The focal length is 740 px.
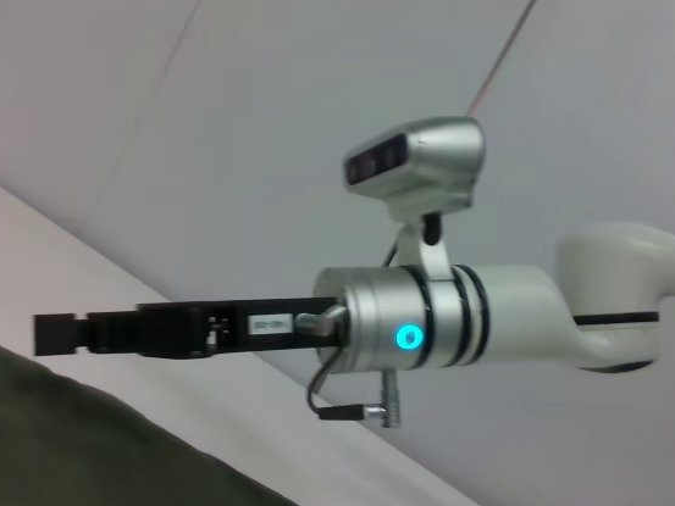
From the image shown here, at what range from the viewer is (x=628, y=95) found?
810 millimetres

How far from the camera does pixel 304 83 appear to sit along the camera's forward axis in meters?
0.91

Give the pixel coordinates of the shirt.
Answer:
(73,451)

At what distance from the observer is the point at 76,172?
99.8cm

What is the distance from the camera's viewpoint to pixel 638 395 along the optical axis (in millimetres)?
786

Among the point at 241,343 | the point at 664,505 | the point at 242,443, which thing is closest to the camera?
the point at 241,343

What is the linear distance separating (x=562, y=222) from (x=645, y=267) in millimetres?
290

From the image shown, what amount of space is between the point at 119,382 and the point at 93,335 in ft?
0.51

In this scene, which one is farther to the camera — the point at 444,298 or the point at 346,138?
the point at 346,138

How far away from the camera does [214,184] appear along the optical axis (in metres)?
0.94

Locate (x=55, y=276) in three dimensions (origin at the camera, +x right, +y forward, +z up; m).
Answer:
(-0.286, 0.756, -0.024)

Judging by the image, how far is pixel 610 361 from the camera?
50.8 centimetres

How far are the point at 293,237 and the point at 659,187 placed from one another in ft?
1.35

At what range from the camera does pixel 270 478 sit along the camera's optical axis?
55.4cm

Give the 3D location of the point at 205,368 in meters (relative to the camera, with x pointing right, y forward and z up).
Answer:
(-0.129, 0.727, -0.113)

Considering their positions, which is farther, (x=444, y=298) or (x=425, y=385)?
(x=425, y=385)

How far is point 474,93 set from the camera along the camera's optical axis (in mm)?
852

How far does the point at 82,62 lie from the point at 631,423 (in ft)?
2.67
